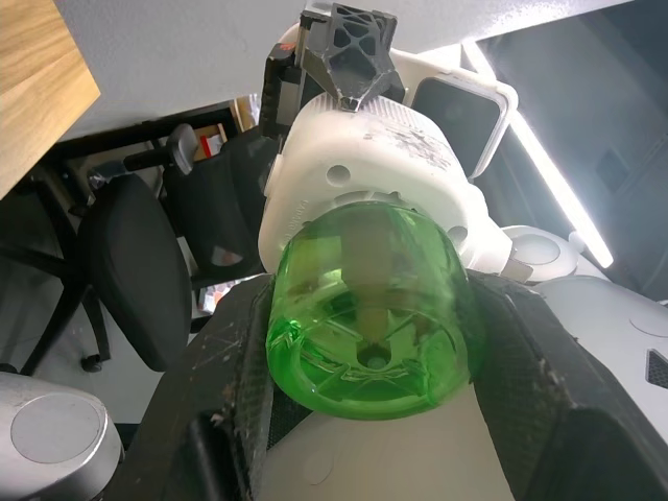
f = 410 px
### Give me the depth of the point at [598, 385]. (in centimeters) Number only.
6.0

### What depth does the camera see the point at [365, 404] at? (in centimeters) Number only.
8.5

### If I'm looking through this camera, how far away is the point at [146, 312]? (in centimeters) Number only.
90.5

### Depth comparison between the point at [585, 258] and the point at [280, 183]: which is farther?
point at [585, 258]

### What's the distance from my viewpoint to the green bottle at [365, 319]? (in centimeters) Number only.
7.6

### How far do you reckon the point at [585, 258] is from the point at [466, 127]? (in centimeters) Number only.
16.7

### what is distance between the green bottle at [365, 319] and the heater at [365, 176]
(in centimeters) Number only.
3.4

